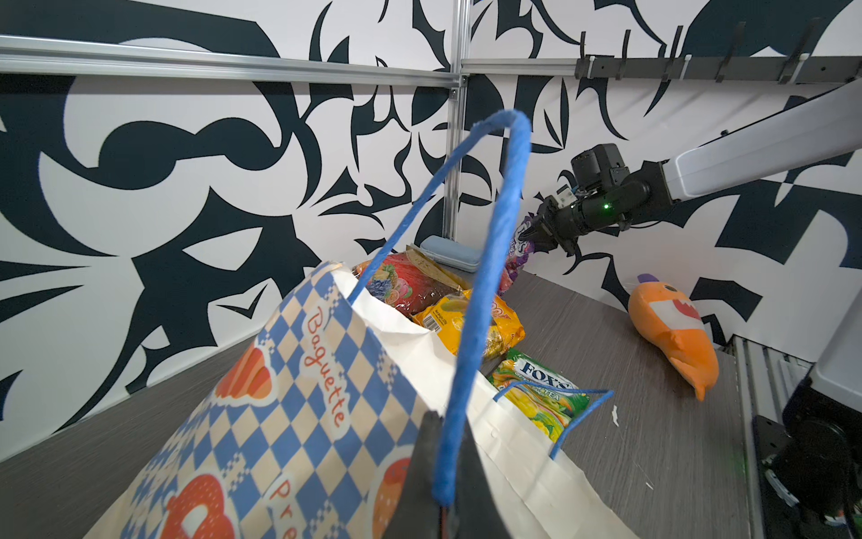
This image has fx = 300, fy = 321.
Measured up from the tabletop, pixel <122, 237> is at 19.9 cm.
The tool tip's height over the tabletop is 30.5 cm.
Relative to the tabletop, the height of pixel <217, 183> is 24.6 cm.
